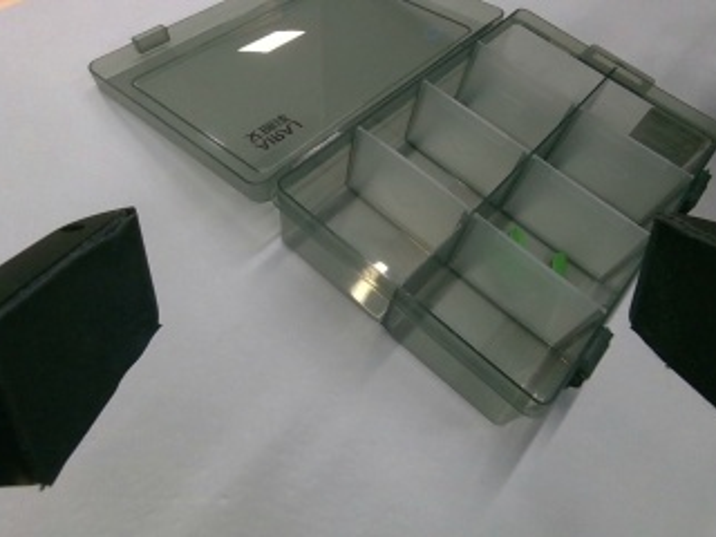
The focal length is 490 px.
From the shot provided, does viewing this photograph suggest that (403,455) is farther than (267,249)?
No

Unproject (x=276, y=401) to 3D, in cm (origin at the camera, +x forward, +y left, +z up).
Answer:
(19.0, 3.2, -5.2)

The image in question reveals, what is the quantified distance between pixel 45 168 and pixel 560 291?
238mm

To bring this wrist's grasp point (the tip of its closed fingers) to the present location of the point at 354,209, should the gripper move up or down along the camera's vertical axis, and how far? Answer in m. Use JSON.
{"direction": "up", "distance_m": 0.025}

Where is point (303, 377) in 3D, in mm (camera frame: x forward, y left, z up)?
(196, 22, -44)

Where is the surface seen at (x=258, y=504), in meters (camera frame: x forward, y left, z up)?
(0.171, 0.035, -0.083)

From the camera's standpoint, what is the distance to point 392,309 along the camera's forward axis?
0.626ft

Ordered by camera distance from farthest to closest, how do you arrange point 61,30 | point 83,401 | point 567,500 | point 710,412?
point 61,30 > point 710,412 > point 567,500 > point 83,401

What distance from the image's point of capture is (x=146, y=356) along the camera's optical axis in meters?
0.19

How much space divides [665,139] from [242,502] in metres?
0.28

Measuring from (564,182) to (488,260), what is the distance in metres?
0.05

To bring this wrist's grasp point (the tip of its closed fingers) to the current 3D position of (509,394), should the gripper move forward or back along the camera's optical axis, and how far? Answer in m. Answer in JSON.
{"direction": "forward", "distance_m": 0.057}

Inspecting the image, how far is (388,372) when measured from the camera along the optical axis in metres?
0.20

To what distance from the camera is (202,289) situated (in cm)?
21.0

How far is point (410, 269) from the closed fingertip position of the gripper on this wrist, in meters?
0.12

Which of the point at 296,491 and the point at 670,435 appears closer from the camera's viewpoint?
the point at 296,491

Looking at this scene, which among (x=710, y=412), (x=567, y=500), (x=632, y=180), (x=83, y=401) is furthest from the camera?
(x=632, y=180)

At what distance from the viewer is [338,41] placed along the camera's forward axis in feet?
1.00

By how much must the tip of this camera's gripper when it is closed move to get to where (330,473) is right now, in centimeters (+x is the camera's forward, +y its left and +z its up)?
(7.2, 1.7, -8.0)

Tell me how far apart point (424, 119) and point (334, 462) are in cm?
16.9

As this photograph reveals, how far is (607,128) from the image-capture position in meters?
0.23

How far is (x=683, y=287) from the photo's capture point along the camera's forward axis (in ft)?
0.26

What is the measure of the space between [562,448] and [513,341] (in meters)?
0.05

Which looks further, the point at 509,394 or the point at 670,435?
the point at 670,435

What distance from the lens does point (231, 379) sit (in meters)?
0.19

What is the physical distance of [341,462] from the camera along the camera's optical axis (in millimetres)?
182

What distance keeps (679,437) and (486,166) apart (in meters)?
0.15
